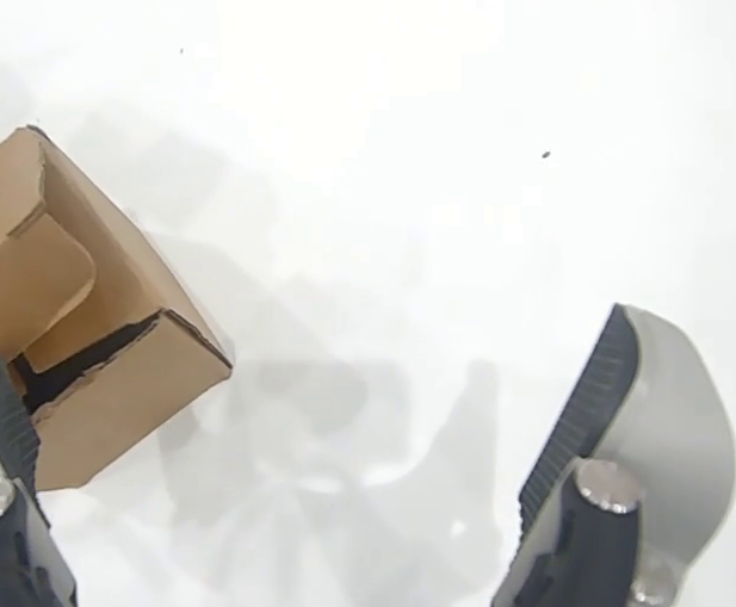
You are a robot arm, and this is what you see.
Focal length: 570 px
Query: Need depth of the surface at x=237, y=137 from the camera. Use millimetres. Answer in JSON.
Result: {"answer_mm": 251}
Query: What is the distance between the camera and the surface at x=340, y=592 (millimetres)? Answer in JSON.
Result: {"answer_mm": 201}
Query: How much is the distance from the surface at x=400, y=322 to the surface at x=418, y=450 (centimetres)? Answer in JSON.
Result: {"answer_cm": 4.9}
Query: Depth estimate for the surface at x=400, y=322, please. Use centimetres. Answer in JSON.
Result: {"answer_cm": 22.8}
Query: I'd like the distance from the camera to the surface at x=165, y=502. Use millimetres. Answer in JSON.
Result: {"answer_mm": 208}
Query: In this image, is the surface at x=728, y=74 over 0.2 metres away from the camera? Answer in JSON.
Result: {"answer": true}
